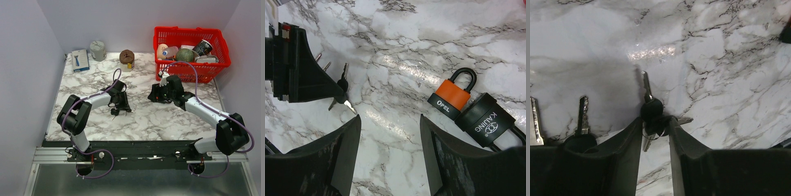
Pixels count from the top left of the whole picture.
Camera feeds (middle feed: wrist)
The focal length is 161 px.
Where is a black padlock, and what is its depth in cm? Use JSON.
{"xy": [485, 120], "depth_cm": 19.7}
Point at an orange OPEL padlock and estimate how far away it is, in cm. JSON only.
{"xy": [452, 96], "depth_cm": 21.6}
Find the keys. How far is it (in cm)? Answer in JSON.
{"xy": [342, 86], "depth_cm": 29.7}
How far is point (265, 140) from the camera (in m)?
0.377
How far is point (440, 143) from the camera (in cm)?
8.5
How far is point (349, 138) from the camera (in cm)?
11.1
